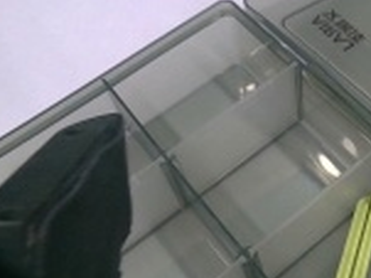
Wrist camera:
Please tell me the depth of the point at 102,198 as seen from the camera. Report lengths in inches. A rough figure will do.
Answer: ~3 in
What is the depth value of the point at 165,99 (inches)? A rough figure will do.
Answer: ~10 in
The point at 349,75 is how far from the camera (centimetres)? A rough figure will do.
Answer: ~24 cm
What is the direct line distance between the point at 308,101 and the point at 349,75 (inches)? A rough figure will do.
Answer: ~1 in
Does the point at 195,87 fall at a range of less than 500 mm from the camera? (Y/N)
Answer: Y
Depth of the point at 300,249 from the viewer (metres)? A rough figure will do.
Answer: ~0.20 m
